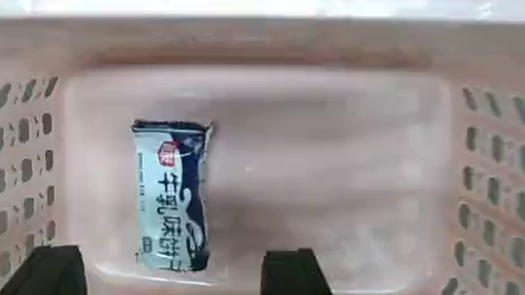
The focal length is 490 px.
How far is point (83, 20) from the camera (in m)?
0.138
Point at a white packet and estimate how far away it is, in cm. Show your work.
Location: (174, 197)
Endpoints: (169, 270), (171, 121)
Size in the image = sqrt((171 - 169)**2 + (270 - 121)**2) = 149 px
Physical size ~ 8.8 cm
Distance = focal length * physical size / size in the image = 490 * 8.8 / 149 = 28.9 cm
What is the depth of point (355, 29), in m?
0.151
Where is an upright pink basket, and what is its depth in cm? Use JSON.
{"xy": [330, 182], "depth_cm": 29.6}
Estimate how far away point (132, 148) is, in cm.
30.5
